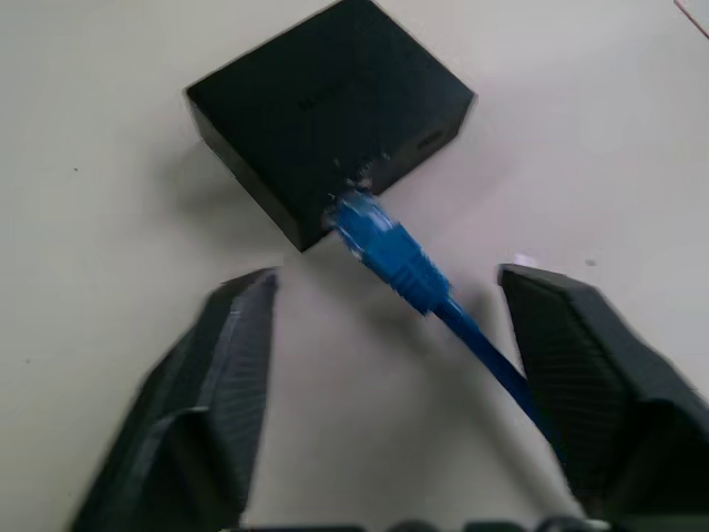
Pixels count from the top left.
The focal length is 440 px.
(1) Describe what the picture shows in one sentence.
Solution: A blue cable with a plastic connector is at the edge of a flat black box on a pale surface, with two dark gripper fingers in the foreground.
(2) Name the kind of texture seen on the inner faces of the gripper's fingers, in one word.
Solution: Ridged
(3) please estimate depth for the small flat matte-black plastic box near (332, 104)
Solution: 0.106 m
